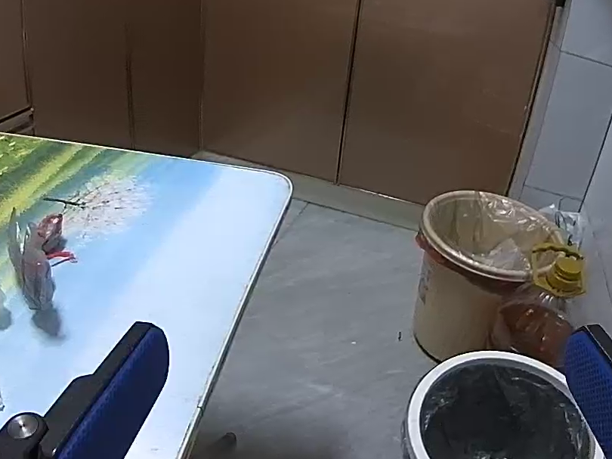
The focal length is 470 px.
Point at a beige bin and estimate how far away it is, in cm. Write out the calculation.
Position in the image: (477, 240)
Endpoints: (414, 335), (511, 199)
Size in the image = sqrt((511 - 414)**2 + (335 - 199)**2) = 167 px
Actual size ~ 33.7 cm
Distance from the camera = focal length * actual size / size in the image = 470 * 33.7 / 167 = 94.8 cm
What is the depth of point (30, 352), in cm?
24.7
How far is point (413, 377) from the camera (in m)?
0.846
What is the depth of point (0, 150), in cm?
47.9
